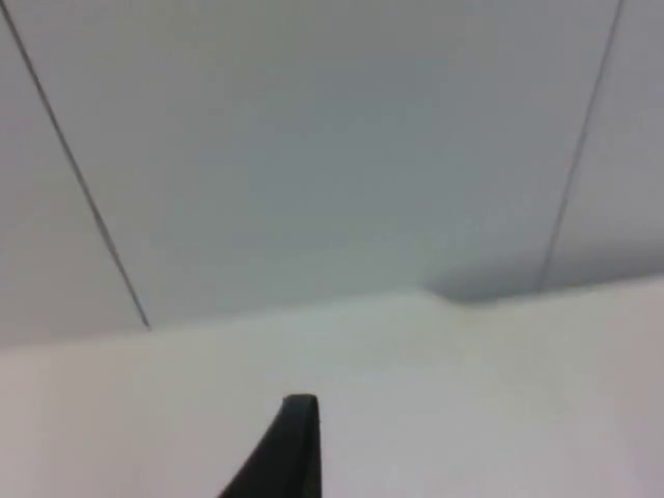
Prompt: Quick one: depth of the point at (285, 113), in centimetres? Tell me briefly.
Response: Around 47.8 cm.

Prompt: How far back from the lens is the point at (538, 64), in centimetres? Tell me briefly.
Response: 48.7 cm, roughly.

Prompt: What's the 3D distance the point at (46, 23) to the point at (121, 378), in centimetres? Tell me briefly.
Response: Approximately 31.3 cm.

